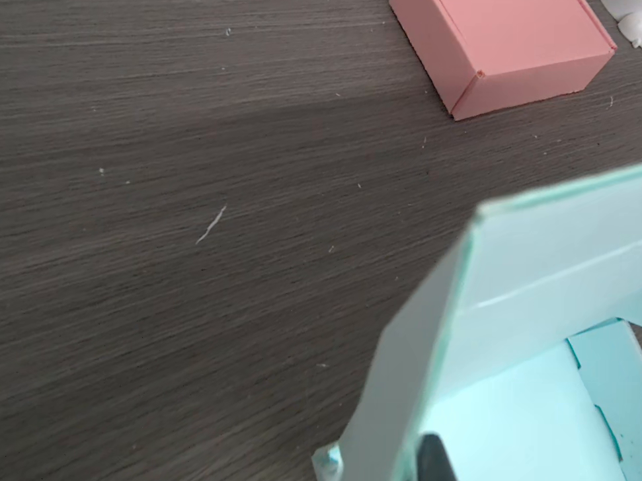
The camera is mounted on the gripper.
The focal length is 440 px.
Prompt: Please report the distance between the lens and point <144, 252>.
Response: about 22.7 centimeters

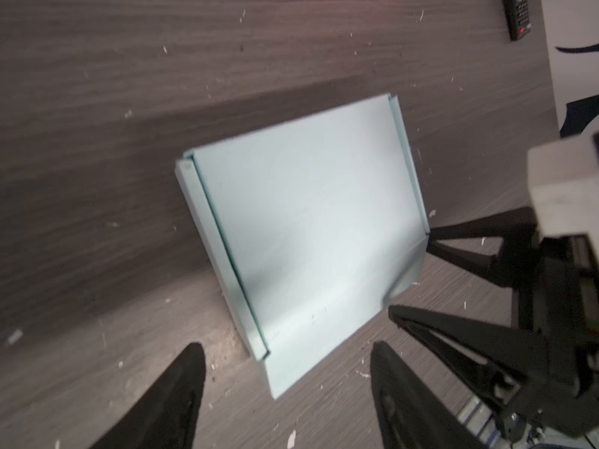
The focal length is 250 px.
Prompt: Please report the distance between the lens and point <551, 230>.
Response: about 12.9 centimeters

